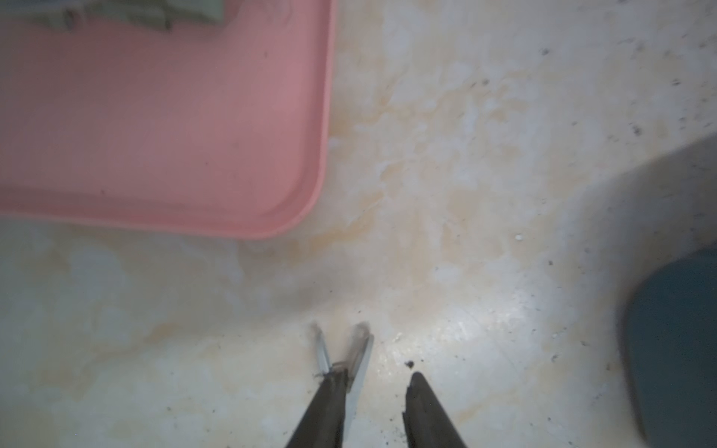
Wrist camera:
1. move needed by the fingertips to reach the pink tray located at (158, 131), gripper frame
left by 9.7 cm; up by 7.6 cm; forward by 6.2 cm
